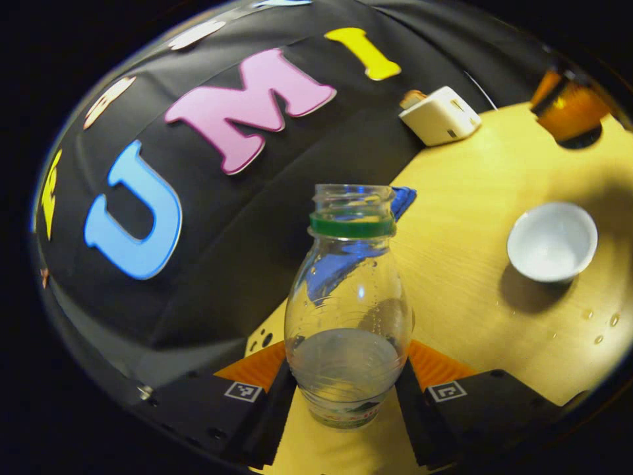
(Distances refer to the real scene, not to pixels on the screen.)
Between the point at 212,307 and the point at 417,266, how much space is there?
496 millimetres

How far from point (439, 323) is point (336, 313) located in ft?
0.534

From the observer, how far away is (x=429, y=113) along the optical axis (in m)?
0.401

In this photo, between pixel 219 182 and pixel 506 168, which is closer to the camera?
pixel 506 168

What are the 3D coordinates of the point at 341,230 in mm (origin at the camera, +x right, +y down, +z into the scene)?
(8, -3, 70)

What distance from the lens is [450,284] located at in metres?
0.194

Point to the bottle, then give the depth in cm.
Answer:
(350, 310), 7.2 cm

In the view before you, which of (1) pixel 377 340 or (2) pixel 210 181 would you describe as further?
(2) pixel 210 181

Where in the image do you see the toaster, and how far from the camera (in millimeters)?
(440,115), 380 millimeters

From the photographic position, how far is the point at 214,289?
1.559 feet

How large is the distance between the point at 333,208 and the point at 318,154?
451 millimetres

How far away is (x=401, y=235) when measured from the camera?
1.124 feet

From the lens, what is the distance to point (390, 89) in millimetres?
459

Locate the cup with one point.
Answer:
(552, 241)

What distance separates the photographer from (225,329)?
511 mm

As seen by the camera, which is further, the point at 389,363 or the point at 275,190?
the point at 275,190

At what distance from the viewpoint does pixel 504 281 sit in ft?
0.453

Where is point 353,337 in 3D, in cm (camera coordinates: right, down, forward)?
(1.3, 4.3, 7.1)

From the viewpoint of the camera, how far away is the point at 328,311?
7.4cm

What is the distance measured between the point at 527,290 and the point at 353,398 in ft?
0.569

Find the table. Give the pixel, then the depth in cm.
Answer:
[465,218], 24.3 cm
